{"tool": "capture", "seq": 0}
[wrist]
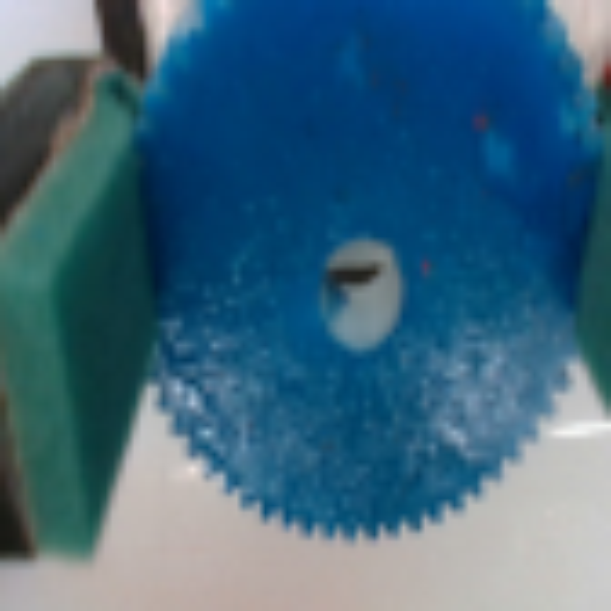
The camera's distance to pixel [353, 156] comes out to 9.1 cm.
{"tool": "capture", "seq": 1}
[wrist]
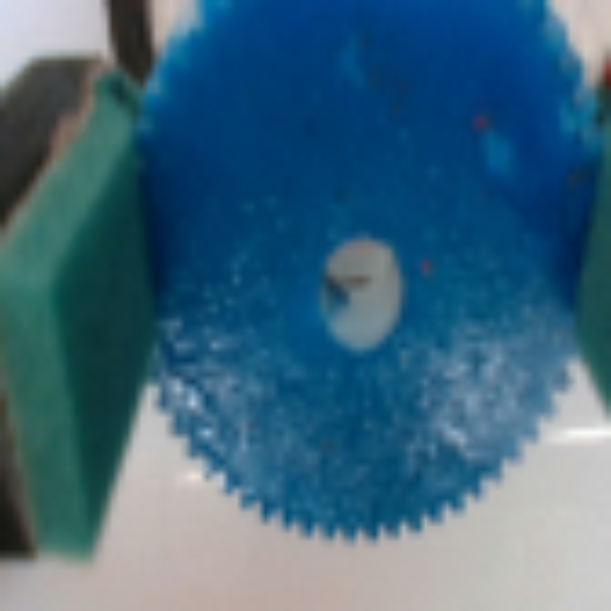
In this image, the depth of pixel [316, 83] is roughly 8.7 cm.
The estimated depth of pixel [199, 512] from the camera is 37.8 cm.
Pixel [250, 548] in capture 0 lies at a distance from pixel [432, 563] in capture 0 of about 13.6 cm.
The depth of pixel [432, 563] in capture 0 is 37.3 cm.
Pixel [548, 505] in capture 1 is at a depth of 35.3 cm.
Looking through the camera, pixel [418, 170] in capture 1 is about 9.2 cm away.
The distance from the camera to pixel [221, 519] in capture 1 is 37.7 cm.
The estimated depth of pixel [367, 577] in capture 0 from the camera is 37.9 cm.
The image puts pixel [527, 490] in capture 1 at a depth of 35.7 cm.
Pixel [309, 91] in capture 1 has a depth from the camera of 8.7 cm.
